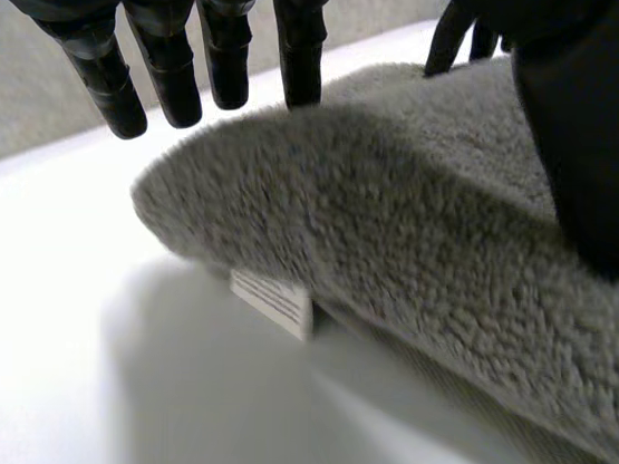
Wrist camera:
viewer distance to the surface at <441, 3>: 94.6 cm
depth at the surface at <0, 218>: 45.8 cm
the surface at <174, 288> camera depth: 35.2 cm
the surface at <94, 183> depth value: 50.0 cm
the surface at <68, 267> range from camera: 38.6 cm
